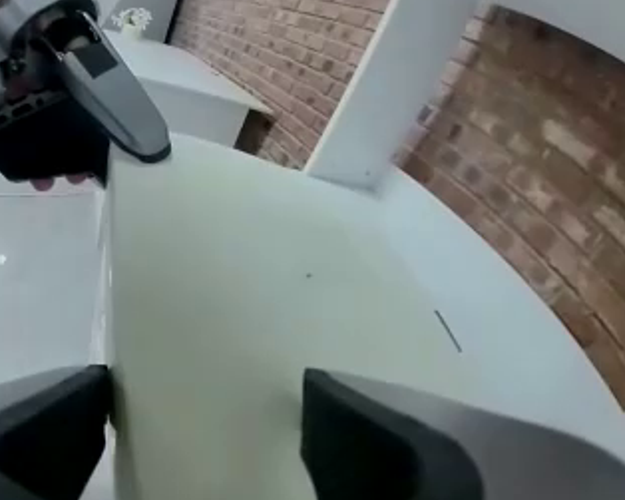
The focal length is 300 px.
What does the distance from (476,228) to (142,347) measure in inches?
28.84

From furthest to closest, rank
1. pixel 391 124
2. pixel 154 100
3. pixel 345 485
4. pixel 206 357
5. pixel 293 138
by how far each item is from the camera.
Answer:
pixel 293 138 → pixel 154 100 → pixel 391 124 → pixel 206 357 → pixel 345 485

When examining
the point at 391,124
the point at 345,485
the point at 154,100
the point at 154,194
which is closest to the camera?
the point at 345,485

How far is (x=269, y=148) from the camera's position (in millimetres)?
1120

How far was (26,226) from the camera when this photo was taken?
871 mm

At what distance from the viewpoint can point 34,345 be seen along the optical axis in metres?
0.647

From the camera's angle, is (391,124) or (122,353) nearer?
(122,353)

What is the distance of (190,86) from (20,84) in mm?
897

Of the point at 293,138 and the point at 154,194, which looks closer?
the point at 154,194

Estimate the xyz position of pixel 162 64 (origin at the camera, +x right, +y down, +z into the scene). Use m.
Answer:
(-0.557, -0.761, 0.979)

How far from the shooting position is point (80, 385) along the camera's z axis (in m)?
0.059

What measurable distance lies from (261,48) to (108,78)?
1.274 meters

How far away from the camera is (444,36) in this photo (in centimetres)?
55.9

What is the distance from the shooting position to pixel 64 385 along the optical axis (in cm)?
5.5

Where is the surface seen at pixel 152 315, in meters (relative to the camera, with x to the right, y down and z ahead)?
(-0.051, 0.023, 0.088)

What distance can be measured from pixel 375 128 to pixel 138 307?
633 mm

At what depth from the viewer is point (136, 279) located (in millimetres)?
90

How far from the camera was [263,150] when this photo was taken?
1143 mm

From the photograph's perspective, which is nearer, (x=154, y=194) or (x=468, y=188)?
(x=154, y=194)

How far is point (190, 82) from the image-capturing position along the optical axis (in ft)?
2.946

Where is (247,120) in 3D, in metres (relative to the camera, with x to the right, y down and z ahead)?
(-0.252, -0.557, 1.213)

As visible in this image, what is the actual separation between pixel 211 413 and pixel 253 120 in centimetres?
126.5

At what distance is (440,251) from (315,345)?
58.3cm
